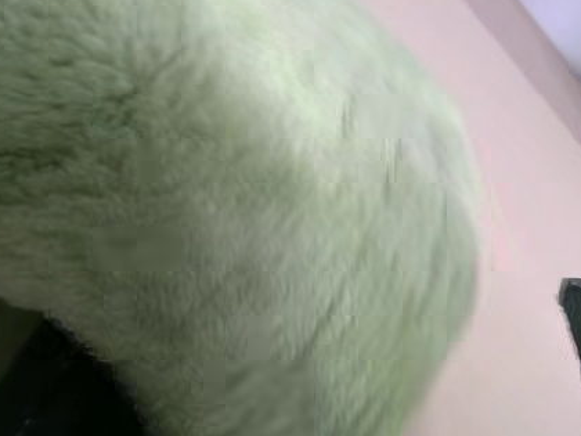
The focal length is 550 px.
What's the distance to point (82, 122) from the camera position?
It's 5.3 cm away.
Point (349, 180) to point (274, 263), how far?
They're about 1.8 cm apart.
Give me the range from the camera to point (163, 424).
About 6.7 cm.
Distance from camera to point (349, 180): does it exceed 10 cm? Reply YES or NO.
NO.
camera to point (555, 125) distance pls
About 38.5 cm from the camera.
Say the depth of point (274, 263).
Maybe 6.2 cm.
